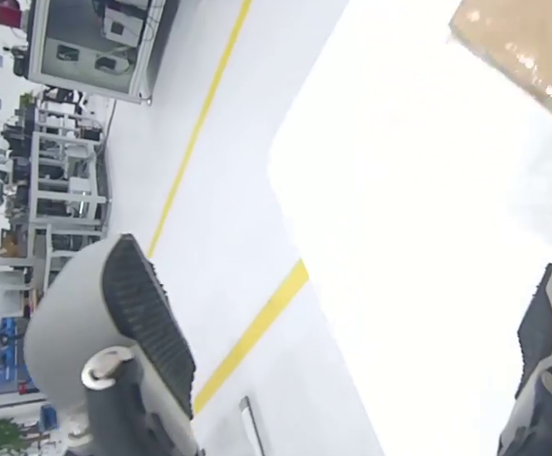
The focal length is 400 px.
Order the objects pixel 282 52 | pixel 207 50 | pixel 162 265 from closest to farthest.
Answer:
pixel 282 52 → pixel 207 50 → pixel 162 265

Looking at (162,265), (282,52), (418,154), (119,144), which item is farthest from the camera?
(119,144)

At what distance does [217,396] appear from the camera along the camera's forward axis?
7.180 feet

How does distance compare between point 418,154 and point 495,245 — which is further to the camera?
point 418,154

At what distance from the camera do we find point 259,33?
2.02 metres

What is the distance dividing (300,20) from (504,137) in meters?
1.61

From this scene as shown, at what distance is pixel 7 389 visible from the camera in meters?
5.52

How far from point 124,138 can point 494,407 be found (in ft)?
14.42

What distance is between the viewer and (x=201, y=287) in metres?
2.44

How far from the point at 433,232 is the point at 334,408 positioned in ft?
3.90

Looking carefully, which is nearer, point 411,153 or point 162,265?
point 411,153

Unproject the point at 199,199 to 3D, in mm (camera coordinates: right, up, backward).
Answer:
(-457, 169, -2537)

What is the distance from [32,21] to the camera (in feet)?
9.72

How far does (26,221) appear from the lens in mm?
4745

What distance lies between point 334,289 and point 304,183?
163 millimetres

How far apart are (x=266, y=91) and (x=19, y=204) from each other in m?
3.93

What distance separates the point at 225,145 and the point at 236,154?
0.16 m

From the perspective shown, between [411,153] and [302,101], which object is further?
[302,101]

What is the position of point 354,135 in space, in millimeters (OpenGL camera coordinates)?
(97, 116, -495)

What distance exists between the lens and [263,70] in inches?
77.06

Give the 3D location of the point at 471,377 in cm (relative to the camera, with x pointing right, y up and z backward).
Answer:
(17.8, -13.7, -33.3)

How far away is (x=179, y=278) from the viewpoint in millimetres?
2764

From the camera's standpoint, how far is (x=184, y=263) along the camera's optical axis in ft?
8.78
